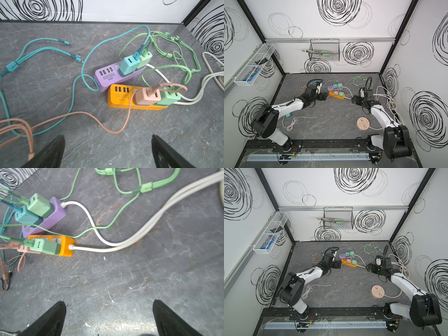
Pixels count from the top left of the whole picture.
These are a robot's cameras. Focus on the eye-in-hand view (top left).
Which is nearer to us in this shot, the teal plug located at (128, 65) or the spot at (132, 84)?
teal plug located at (128, 65)
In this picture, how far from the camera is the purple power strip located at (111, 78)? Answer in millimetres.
242
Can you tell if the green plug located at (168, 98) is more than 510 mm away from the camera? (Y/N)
N
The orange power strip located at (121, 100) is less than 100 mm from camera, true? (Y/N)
N
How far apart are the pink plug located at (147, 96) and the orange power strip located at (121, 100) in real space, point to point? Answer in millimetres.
59
